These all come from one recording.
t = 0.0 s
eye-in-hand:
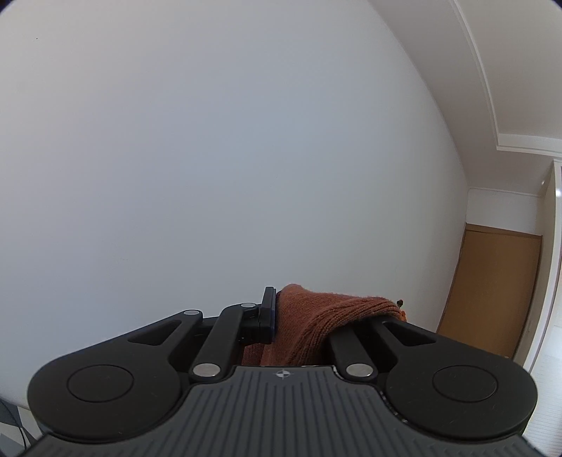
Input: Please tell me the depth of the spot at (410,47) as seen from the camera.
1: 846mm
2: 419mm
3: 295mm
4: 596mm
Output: 1
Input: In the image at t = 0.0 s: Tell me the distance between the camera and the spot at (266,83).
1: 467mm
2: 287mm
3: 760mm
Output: 1
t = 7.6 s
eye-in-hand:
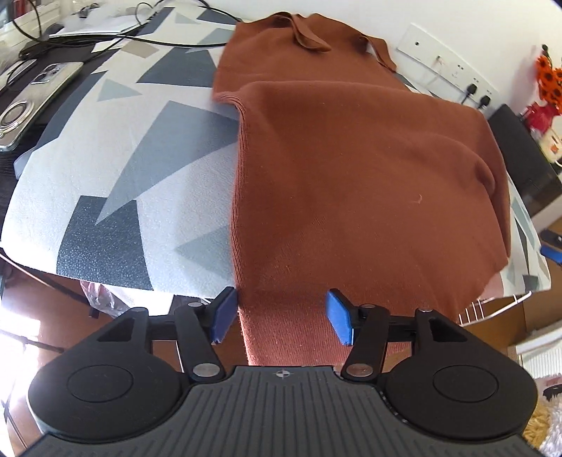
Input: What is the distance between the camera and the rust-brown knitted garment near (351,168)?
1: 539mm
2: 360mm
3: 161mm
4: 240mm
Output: 4
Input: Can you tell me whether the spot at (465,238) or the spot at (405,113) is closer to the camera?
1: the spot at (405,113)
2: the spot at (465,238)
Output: 2
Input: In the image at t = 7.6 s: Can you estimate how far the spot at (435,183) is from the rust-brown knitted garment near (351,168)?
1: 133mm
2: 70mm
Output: 1
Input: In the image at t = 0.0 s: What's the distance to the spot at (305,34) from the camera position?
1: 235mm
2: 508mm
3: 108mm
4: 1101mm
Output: 2
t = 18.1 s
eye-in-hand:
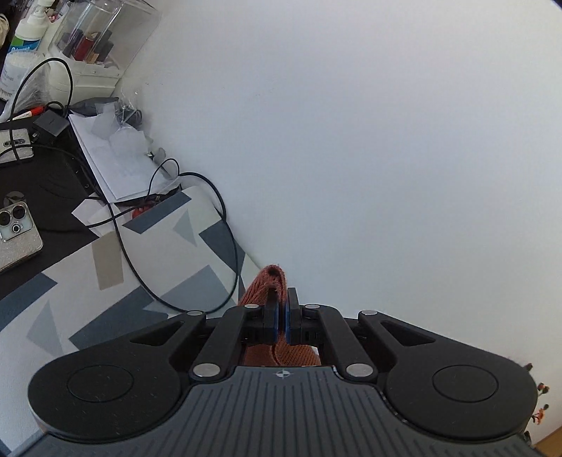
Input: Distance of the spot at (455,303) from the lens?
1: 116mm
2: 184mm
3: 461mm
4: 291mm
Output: 3
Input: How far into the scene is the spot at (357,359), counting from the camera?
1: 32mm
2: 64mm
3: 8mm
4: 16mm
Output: 2
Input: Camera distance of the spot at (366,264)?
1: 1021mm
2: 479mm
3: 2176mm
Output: 2
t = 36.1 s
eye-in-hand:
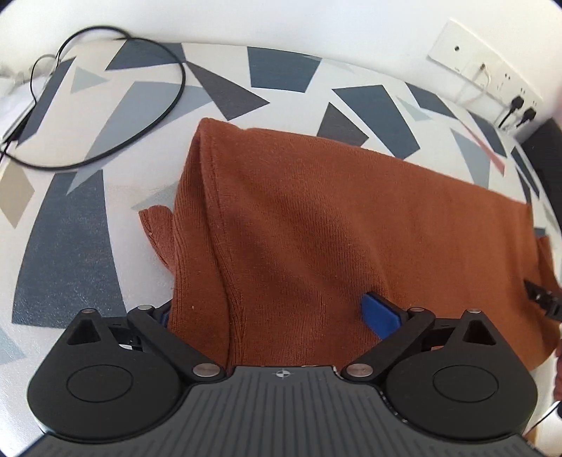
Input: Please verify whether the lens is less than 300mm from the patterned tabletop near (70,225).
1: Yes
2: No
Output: 1
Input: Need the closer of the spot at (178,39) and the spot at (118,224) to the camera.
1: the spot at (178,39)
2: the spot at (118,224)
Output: 2
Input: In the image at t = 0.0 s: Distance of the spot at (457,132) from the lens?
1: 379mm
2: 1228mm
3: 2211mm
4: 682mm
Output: 2
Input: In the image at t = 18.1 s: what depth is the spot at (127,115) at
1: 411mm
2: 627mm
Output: 1
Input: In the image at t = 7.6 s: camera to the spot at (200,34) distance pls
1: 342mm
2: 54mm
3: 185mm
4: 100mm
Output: 1
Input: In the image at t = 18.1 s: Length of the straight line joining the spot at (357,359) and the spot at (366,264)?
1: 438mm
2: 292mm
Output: 1
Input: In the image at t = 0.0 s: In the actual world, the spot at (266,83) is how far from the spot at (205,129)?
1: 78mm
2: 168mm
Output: 2
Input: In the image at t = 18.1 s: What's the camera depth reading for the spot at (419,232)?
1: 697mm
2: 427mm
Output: 2
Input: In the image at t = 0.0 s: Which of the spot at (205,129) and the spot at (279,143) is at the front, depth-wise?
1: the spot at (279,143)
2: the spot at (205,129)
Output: 2
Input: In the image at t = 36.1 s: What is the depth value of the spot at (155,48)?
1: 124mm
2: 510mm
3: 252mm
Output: 3
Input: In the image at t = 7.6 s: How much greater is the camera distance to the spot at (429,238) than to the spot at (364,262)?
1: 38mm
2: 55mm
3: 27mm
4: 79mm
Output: 1
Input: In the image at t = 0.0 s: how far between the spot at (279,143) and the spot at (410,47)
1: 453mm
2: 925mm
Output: 2
